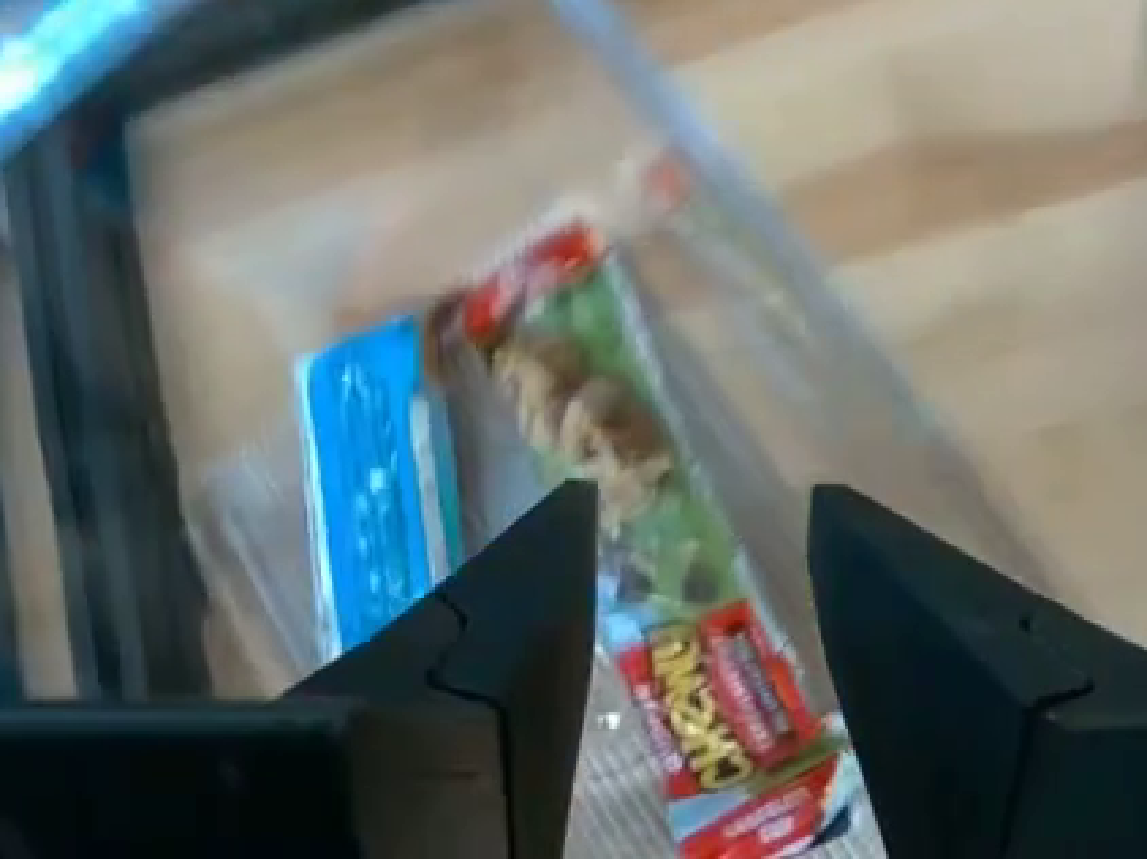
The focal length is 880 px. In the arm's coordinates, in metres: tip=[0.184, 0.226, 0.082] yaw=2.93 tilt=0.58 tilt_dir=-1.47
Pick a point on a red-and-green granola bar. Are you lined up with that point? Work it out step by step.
Red-and-green granola bar: pixel (574, 411)
Spot straight below the gripper: (764, 539)
Offset right in the image ~ -0.040 m
Offset up in the image ~ 0.028 m
Image right, in the arm's axes = (cos(yaw), sin(yaw)) = (cos(2.93), sin(2.93)) = (-0.978, 0.210)
Image up, in the arm's axes = (-sin(yaw), cos(yaw)) = (-0.210, -0.978)
Move = offset right * image right + offset up * image up = -0.040 * (-0.978, 0.210) + 0.028 * (-0.210, -0.978) = (0.033, -0.036) m
New position = tip + move = (0.184, 0.226) + (0.033, -0.036) = (0.217, 0.190) m
Distance to move = sqrt(0.033**2 + (-0.036)**2) = 0.049 m
Lined up (within 0.02 m)? 0.049 >= 0.02, so no
